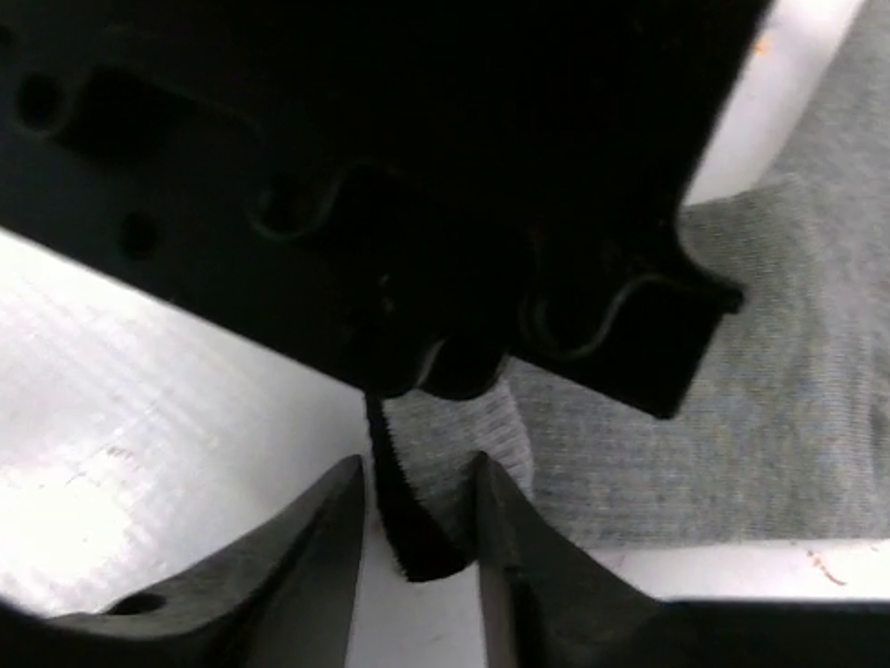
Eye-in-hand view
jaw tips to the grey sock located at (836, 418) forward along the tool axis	19mm
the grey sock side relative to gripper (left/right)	right
